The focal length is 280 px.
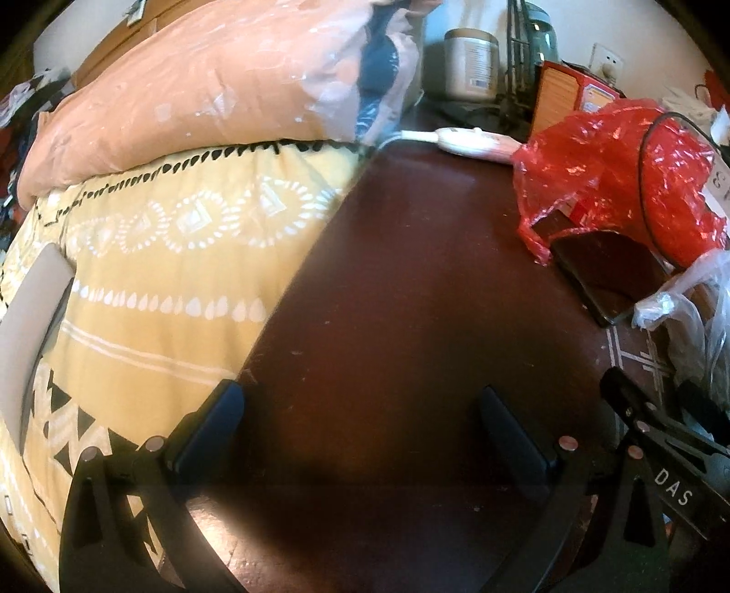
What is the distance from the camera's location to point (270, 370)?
105 mm

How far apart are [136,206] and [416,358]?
0.411 meters

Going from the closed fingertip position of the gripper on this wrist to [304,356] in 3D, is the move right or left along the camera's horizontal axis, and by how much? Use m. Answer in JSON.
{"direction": "left", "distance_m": 0.024}

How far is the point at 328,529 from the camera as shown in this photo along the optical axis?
0.067 m

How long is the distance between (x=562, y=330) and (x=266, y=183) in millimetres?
264

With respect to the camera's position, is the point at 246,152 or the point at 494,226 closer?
the point at 494,226

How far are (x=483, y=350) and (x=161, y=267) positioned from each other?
29.5 centimetres

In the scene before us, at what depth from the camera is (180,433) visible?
6.2cm

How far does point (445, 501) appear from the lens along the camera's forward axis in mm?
73

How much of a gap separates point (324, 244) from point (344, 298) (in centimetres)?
4.2

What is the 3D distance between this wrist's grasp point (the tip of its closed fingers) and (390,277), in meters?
0.051

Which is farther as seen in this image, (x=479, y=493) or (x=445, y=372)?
(x=445, y=372)

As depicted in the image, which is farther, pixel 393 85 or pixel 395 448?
pixel 393 85

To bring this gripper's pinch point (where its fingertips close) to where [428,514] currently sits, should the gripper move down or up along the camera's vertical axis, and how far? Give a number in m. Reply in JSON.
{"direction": "down", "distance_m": 0.032}

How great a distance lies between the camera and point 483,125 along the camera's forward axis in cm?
33.4

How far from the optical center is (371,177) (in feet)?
0.701

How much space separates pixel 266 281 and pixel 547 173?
21.1 cm

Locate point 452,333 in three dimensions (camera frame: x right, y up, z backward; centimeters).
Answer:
(3.8, -1.2, -11.6)

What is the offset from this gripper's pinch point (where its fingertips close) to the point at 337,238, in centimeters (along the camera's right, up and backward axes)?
(-1.5, 7.4, -2.7)

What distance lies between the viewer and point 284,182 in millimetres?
240

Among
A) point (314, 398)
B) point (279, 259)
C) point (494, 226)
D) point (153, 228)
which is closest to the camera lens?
point (314, 398)

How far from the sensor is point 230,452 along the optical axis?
0.083 m

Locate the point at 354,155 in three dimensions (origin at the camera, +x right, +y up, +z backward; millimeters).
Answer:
(-11, 164, -275)

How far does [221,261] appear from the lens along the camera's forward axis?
232 millimetres

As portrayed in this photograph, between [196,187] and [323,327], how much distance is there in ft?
0.906

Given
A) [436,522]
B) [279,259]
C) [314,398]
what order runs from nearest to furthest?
[436,522]
[314,398]
[279,259]

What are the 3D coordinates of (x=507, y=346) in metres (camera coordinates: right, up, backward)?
(0.062, -0.017, -0.111)
